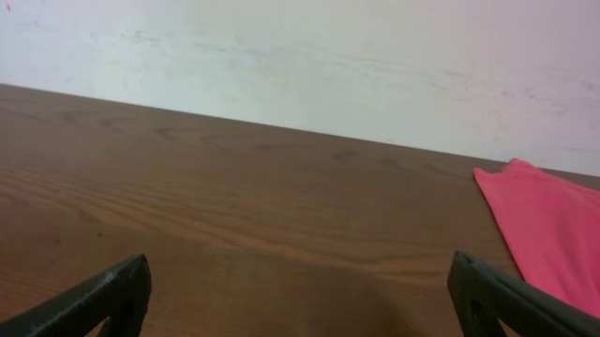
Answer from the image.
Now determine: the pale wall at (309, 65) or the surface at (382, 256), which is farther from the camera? The pale wall at (309, 65), it's more distant.
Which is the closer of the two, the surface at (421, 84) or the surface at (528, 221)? It's the surface at (528, 221).
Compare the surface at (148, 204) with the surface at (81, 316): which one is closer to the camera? Going with the surface at (81, 316).
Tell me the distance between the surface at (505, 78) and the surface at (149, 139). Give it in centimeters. That's roughly 62.5 centimeters.
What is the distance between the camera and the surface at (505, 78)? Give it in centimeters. Somewhere near 51.9 centimeters.
